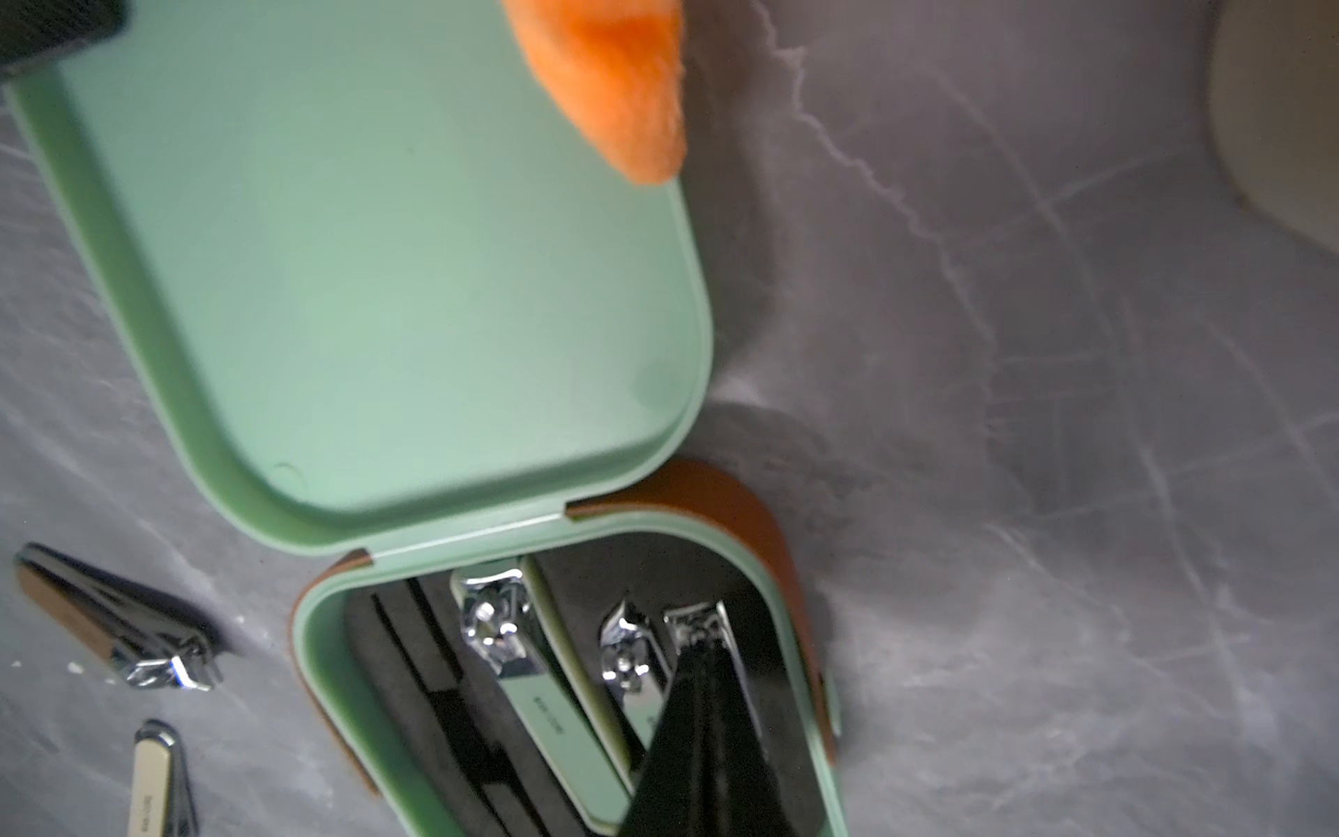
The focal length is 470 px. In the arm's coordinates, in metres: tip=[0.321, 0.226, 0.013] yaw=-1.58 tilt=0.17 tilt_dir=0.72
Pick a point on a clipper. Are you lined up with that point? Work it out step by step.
Clipper: at (637, 653)
Going straight down, the gripper lands at: (683, 666)
Error right in the image ~ -0.009 m
Error up in the image ~ 0.005 m
Image right, in the arm's axes = (cos(yaw), sin(yaw)) = (cos(-1.58), sin(-1.58)) = (-0.009, -1.000)
Image up, in the arm's axes = (-sin(yaw), cos(yaw)) = (1.000, -0.009)
Move = error right * image right + error up * image up = -0.009 * (-0.009, -1.000) + 0.005 * (1.000, -0.009) = (0.005, 0.009) m
Goal = tip + move = (0.321, 0.226) + (0.005, 0.009) = (0.326, 0.235) m
Length of the move = sqrt(0.005**2 + 0.009**2) = 0.010 m
Lined up (within 0.02 m)? 0.010 < 0.02, so yes
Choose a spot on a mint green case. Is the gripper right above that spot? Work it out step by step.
Mint green case: at (319, 653)
Going straight down, the gripper lands at: (683, 666)
Error right in the image ~ -0.075 m
Error up in the image ~ 0.002 m
Image right, in the arm's axes = (cos(yaw), sin(yaw)) = (cos(-1.58), sin(-1.58)) = (-0.009, -1.000)
Image up, in the arm's axes = (-sin(yaw), cos(yaw)) = (1.000, -0.009)
Move = error right * image right + error up * image up = -0.075 * (-0.009, -1.000) + 0.002 * (1.000, -0.009) = (0.003, 0.075) m
Goal = tip + move = (0.321, 0.226) + (0.003, 0.075) = (0.324, 0.301) m
Length of the move = sqrt(0.003**2 + 0.075**2) = 0.075 m
Lined up (within 0.02 m)? 0.075 >= 0.02, so no
